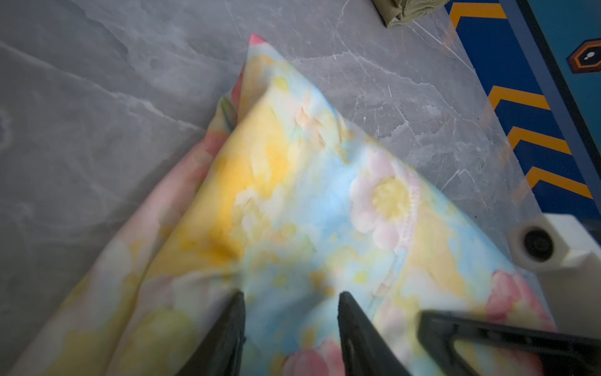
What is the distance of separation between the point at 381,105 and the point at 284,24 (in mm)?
108

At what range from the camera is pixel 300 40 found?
0.166m

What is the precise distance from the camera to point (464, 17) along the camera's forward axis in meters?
0.395

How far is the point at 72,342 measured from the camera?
7.2 cm

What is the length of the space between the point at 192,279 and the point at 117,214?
1.66 inches

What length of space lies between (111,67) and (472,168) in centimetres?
36.3

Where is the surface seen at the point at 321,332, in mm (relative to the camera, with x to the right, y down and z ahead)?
(13, 64, 97)

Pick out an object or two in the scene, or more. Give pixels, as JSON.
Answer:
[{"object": "olive skirt", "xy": [409, 9]}]

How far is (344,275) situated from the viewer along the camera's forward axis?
0.345 ft

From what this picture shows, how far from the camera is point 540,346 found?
0.106 metres

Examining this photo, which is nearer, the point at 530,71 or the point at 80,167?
the point at 80,167

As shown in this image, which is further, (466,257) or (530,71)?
(530,71)

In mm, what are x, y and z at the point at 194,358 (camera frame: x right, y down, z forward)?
(-28, 47, 60)

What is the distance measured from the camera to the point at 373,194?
115mm

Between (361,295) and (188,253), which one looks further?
(361,295)

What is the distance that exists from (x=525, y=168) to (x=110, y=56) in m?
0.637

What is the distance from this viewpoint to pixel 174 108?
0.358 ft

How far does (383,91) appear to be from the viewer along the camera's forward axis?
0.208 m
